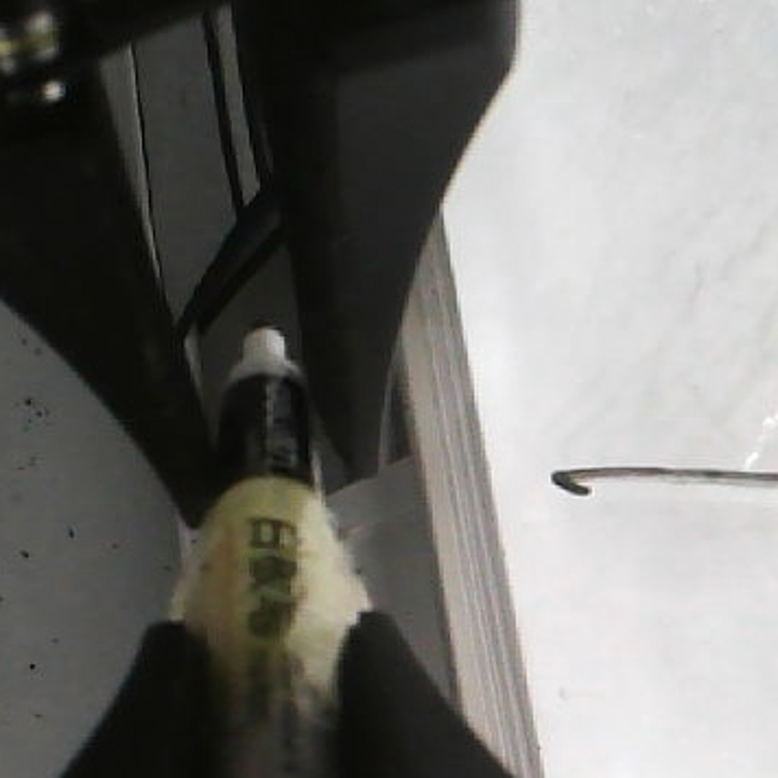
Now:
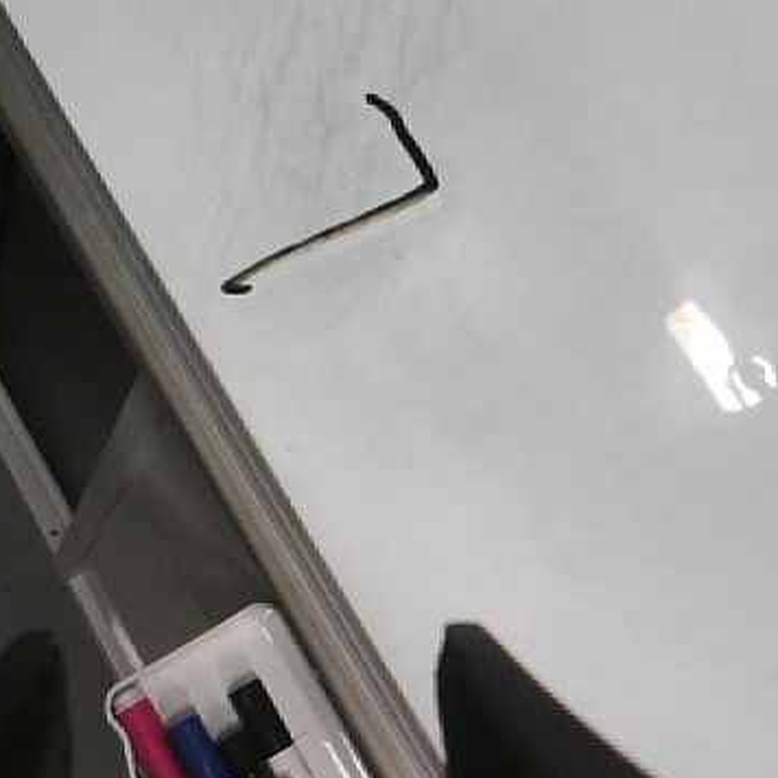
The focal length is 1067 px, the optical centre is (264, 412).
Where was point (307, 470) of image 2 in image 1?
[573, 725]
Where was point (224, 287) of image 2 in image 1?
[555, 476]
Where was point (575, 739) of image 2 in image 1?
on the gripper
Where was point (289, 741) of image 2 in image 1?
out of view
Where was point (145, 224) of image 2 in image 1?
[487, 365]
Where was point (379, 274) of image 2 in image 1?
[761, 550]
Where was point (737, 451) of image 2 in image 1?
out of view
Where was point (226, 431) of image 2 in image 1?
[491, 633]
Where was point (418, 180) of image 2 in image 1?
out of view
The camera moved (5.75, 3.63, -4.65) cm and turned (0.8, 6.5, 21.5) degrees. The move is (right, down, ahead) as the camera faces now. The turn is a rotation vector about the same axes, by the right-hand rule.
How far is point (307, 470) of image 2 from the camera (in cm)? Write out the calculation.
Match in image 1: (573, 725)
Lens distortion: small
Corrected for the turn = (573, 725) rotated by (-0.8, -6.5, -21.5) degrees = (541, 621)
Parallax in x = 541 − 307 = 234 px
Pixels from centre = 541 − 264 = 277 px
Depth = (focal length × move right − pixels from centre × move ahead) ÷ parallax = (1067 × 5.75 − 277 × (-4.65)) ÷ 234 = (6135.25 − (-1288.05)) ÷ 234 = 7423.3 ÷ 234 = 31.7 cm
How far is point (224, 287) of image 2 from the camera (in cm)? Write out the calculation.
Match in image 1: (555, 476)
Lens distortion: small
Corrected for the turn = (555, 476) rotated by (-0.8, -6.5, -21.5) degrees = (437, 403)
Parallax in x = 437 − 224 = 213 px
Pixels from centre = 437 − 264 = 173 px
Depth = (focal length × move right − pixels from centre × move ahead) ÷ parallax = (1067 × 5.75 − 173 × (-4.65)) ÷ 213 = (6135.25 − (-804.45)) ÷ 213 = 6939.7 ÷ 213 = 32.6 cm
